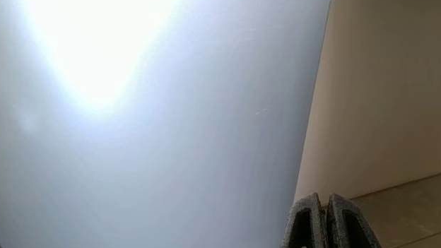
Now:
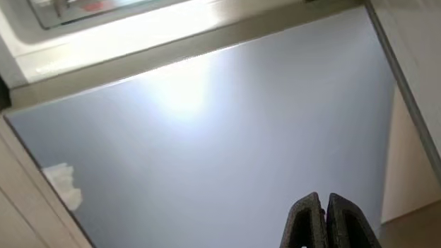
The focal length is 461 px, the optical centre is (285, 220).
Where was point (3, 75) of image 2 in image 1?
out of view
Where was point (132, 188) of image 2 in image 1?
[19, 113]
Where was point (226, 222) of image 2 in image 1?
[128, 177]
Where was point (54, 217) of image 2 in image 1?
out of view
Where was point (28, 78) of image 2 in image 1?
out of view
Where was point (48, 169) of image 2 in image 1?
out of view
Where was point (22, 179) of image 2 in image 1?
out of view
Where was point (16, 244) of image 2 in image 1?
out of view
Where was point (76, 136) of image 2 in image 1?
out of view
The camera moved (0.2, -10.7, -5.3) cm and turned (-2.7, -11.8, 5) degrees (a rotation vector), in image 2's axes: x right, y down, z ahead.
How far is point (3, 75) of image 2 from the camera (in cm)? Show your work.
Same point in image 1: out of view, so can't triangulate
Depth by eye: about 64.6 cm
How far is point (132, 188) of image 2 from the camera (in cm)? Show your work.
Same point in image 1: (19, 113)
Lens distortion: small
Corrected for the turn = (19, 113) rotated by (2.7, 11.8, -5) degrees = (123, 119)
Parallax in y = 119 - 188 = -69 px
Pixels from centre = 119 - 220 = -101 px
Depth = (focal length * move down - pixels from centre * move ahead) / parallax = (461 * (-10.7) - (-101) * (-5.3)) / (-69) = (-4932.7 - 535.3) / (-69) = -5468 / (-69) = 79.2 cm
